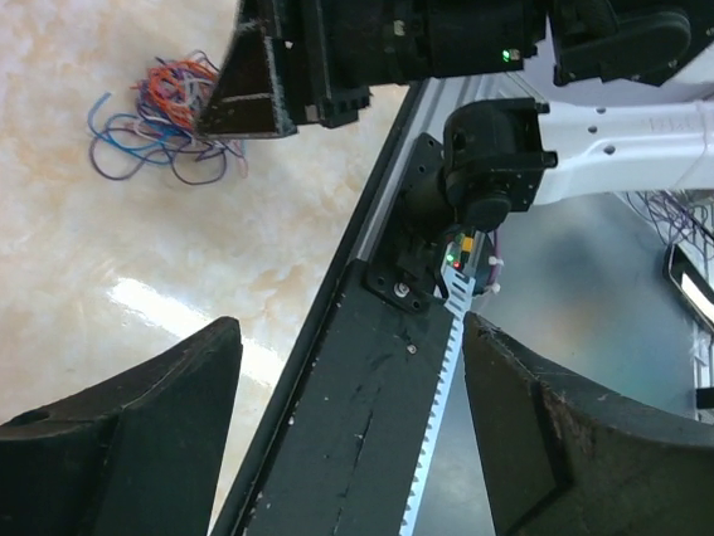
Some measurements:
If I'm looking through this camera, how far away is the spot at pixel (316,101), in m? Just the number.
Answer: 0.282
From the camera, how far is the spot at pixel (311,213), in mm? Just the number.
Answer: 426
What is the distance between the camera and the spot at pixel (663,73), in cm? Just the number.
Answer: 25.6
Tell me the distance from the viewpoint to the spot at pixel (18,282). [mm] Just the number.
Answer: 295
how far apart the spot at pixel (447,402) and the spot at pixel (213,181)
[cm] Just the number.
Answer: 32.2
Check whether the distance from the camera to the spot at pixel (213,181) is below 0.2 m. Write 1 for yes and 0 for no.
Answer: 0
